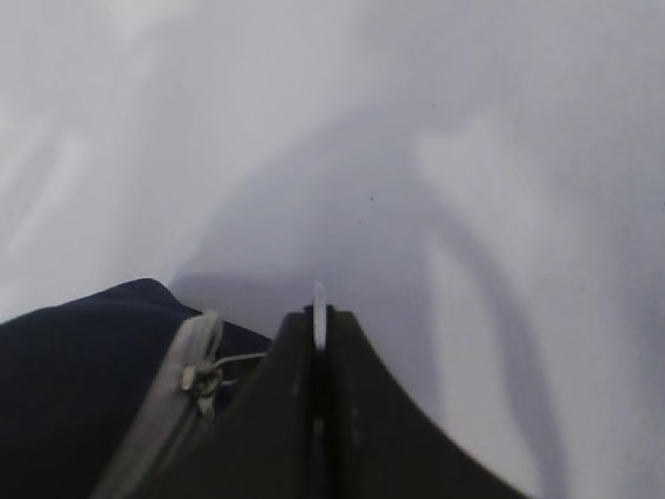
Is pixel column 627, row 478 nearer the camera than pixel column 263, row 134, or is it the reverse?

Pixel column 627, row 478, I think.

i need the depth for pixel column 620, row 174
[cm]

It's about 22.2 cm away.

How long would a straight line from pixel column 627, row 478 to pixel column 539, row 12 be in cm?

Close to 18.1 cm.

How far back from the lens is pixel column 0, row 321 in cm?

The depth is 27.9 cm.

